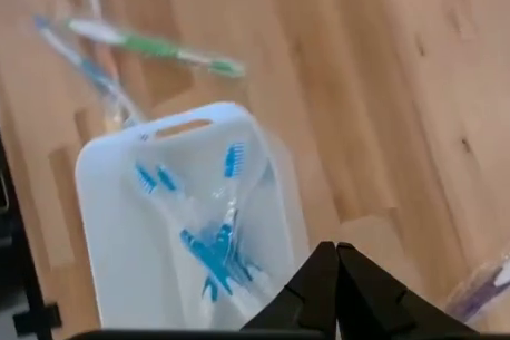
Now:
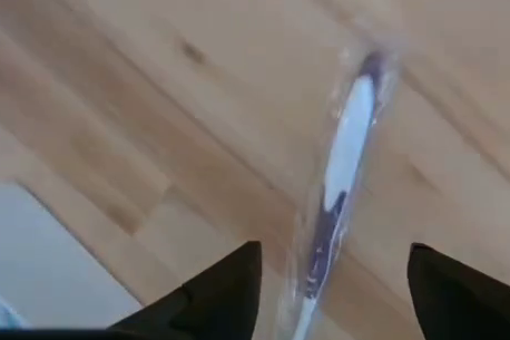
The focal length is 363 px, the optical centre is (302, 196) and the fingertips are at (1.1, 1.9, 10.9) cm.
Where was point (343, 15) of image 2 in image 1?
out of view
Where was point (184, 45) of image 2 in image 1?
[463, 137]
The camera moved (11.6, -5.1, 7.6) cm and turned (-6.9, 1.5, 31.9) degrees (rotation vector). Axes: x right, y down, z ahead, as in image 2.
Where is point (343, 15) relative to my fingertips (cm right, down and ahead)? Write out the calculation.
Match in image 1: out of view, so can't triangulate
Depth by eye ≈ 15.4 cm
Right of the camera = (x − centre x) × depth ÷ focal length = (343 − 302) × 15.4 ÷ 363 = 1.7 cm
Down from the camera = (y − centre y) × depth ÷ focal length = (15 − 196) × 15.4 ÷ 363 = -7.7 cm
From the fingertips = (right, down, depth) − fingertips = (1.7, -7.7, 15.4) − (1.1, 1.9, 10.9) = (0.6, -9.6, 4.5) cm
If I closed now, would that point be between the fingertips? no
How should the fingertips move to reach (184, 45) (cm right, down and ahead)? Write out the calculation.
Match in image 1: (463, 137)
Lens distortion: small
Without the rotation = (463, 137) rotated by (6.9, -1.5, -31.9) degrees = (389, 17)
Parallax in x = 389 − 184 = 205 px
Pixels from centre = 389 − 302 = 87 px
Depth = (focal length × move right − pixels from centre × move ahead) ÷ parallax = (363 × 11.6 − 87 × 7.6) ÷ 205 = (4210.8 − 661.2) ÷ 205 = 3549.6 ÷ 205 = 17.3 cm
Right of the camera = (x − centre x) × depth ÷ focal length = (184 − 302) × 17.3 ÷ 363 = -5.6 cm
Down from the camera = (y − centre y) × depth ÷ focal length = (45 − 196) × 17.3 ÷ 363 = -7.2 cm
From the fingertips = (right, down, depth) − fingertips = (-5.6, -7.2, 17.3) − (1.1, 1.9, 10.9) = (-6.7, -9.1, 6.4) cm
If I closed now, would that point be between the fingertips? no
